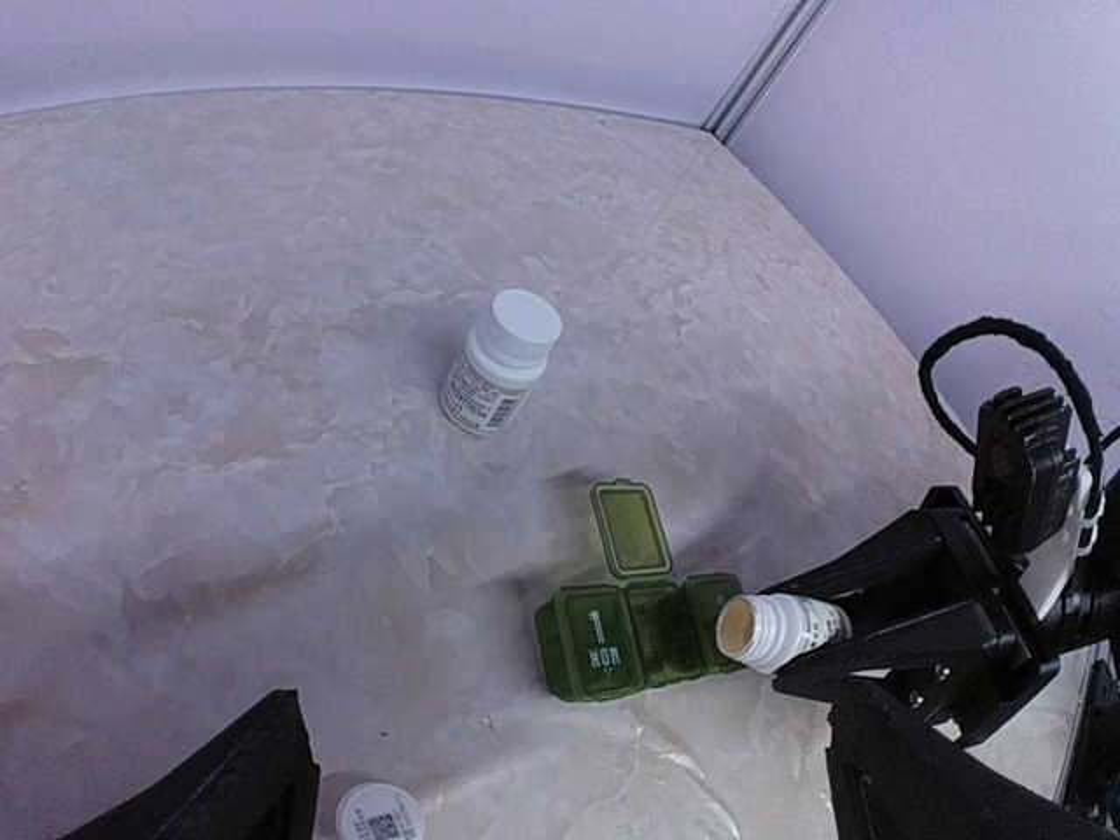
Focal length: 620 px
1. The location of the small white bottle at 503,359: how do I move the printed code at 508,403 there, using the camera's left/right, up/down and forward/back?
left 1 millimeter / up 16 millimeters / back 17 millimeters
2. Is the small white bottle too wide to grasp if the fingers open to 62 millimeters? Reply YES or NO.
NO
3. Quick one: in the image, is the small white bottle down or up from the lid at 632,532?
up
